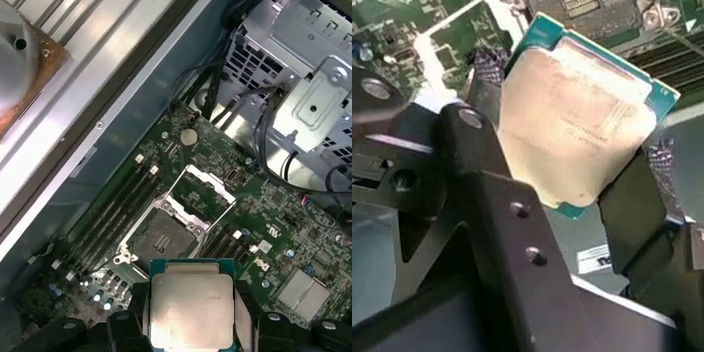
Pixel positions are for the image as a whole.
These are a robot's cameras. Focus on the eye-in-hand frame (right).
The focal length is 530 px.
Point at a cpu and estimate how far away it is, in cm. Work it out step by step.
Location: (579, 115)
Opposite edges: (503, 83), (630, 159)
Size in the image = √((630 − 503)² + (159 − 83)²) = 148 px
Physical size ≈ 4.2 cm
Depth = focal length × physical size / size in the image = 530 × 4.2 / 148 = 15.0 cm
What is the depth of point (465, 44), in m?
0.324
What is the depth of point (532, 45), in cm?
13.4
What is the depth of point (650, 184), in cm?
13.9
